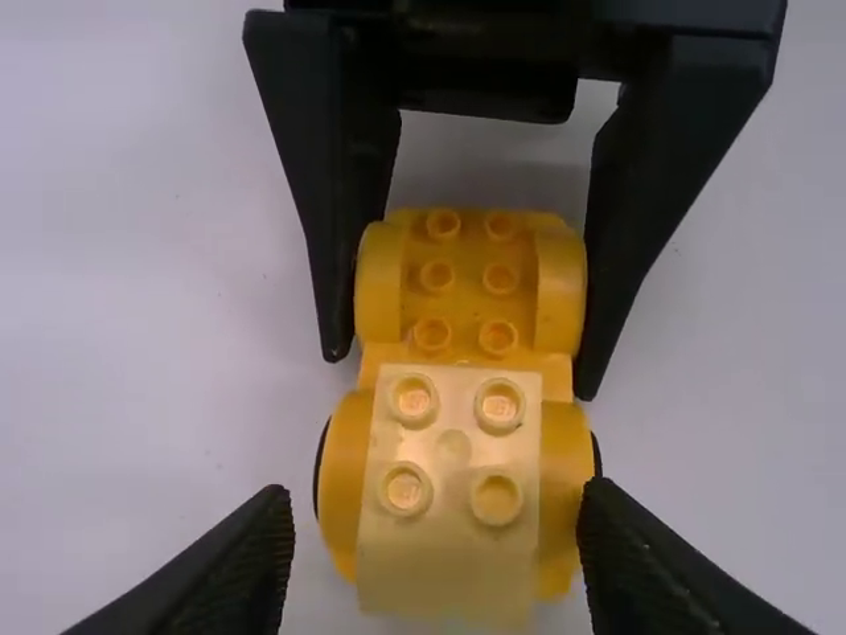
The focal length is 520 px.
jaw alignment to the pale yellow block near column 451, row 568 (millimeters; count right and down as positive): 2, 5
